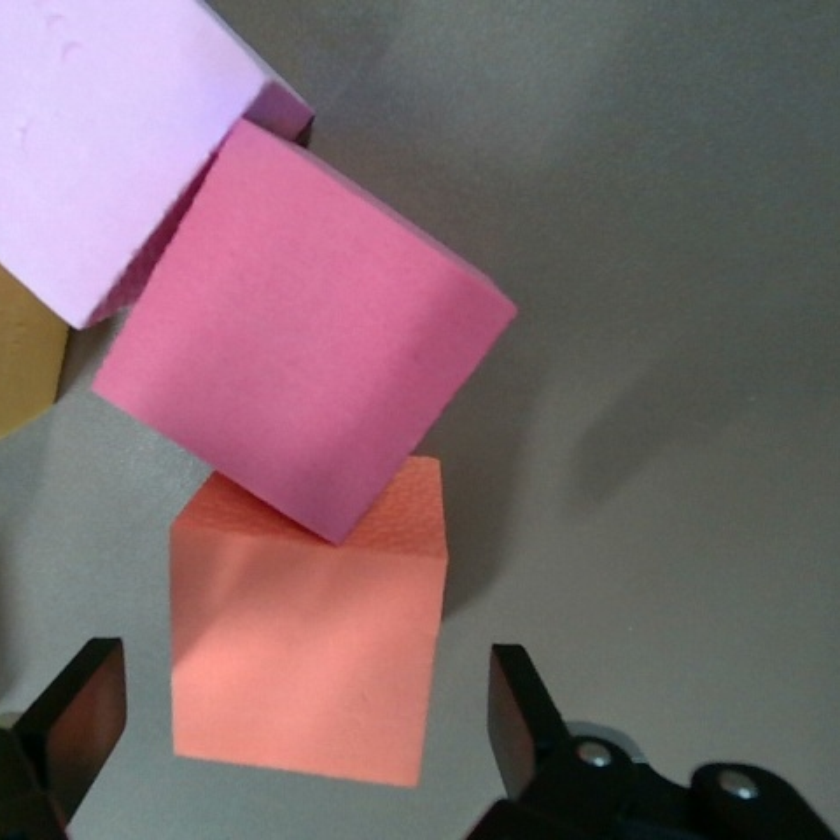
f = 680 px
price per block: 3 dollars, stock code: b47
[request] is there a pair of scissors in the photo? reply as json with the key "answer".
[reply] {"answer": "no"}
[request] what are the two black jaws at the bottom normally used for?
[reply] gripping and picking things up
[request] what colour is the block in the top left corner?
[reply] it's a light purple.
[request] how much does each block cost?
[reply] each block costs 3 dollars.
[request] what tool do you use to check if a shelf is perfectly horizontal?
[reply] a spirit level
